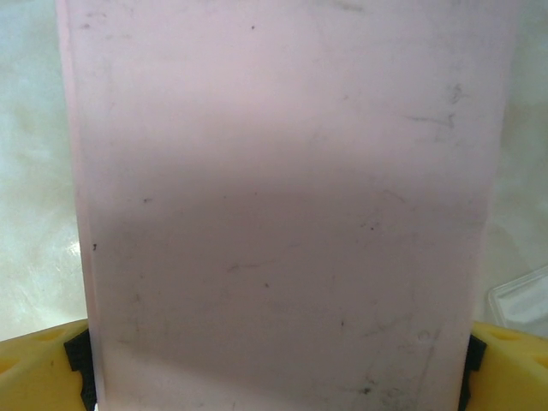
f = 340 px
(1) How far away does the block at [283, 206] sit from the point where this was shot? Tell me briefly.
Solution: Close to 2.6 inches.
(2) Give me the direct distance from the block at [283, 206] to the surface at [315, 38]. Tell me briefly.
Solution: Best guess: 1.3 inches.
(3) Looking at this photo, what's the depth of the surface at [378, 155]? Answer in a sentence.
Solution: The surface at [378, 155] sits about 2.6 inches away.
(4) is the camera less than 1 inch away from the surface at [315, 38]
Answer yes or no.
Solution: No.
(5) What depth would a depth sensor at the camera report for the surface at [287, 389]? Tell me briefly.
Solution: About 3.0 inches.
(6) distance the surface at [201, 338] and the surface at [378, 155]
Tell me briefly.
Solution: Close to 2.1 inches.
